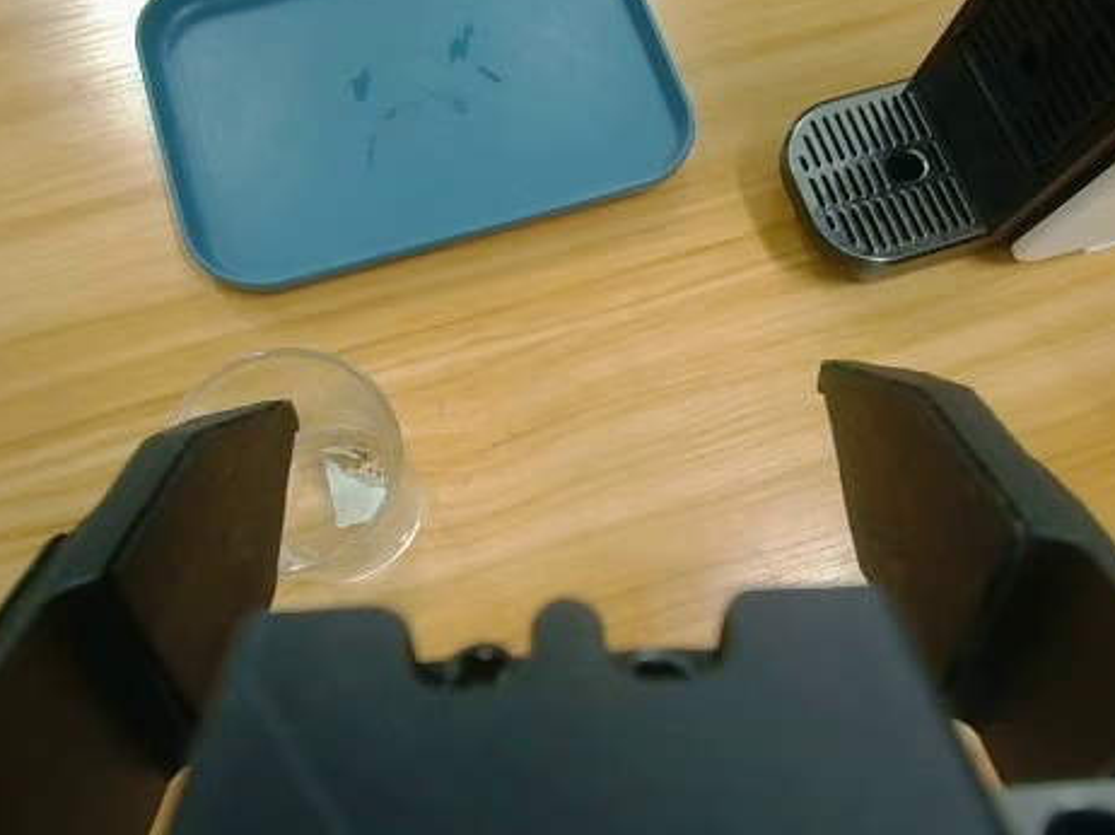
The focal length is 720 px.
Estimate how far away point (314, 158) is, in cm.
33.2
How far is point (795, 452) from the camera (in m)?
0.313
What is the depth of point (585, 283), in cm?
32.7
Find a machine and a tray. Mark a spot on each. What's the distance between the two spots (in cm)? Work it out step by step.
Machine: pixel (1111, 22), depth ≈ 23.4 cm
Tray: pixel (413, 85), depth ≈ 34.4 cm
Gap across the image ≈ 25.5 cm
Depth gap = 34.4 - 23.4 = 11.0 cm
Straight-line distance = √(gap across the image² + depth gap²) = √(25.5² + 11.0²) = 27.8 cm
